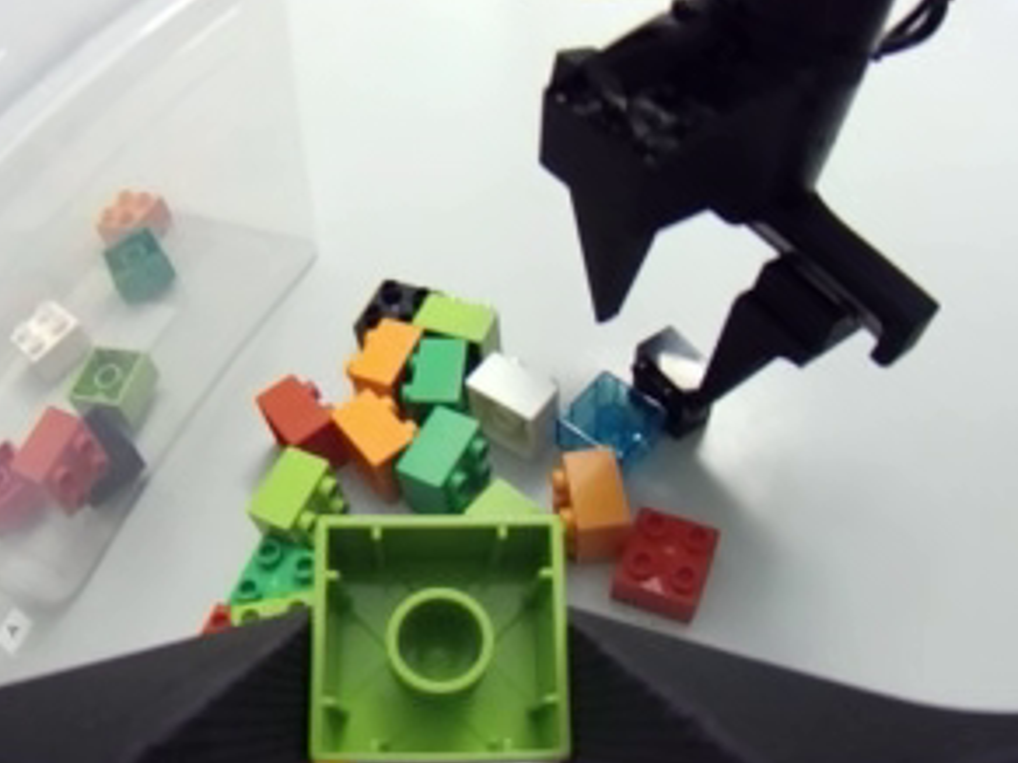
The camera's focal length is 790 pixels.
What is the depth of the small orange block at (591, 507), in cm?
28.5
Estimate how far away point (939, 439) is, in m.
0.297
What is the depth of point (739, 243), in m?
0.376
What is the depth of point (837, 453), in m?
0.301
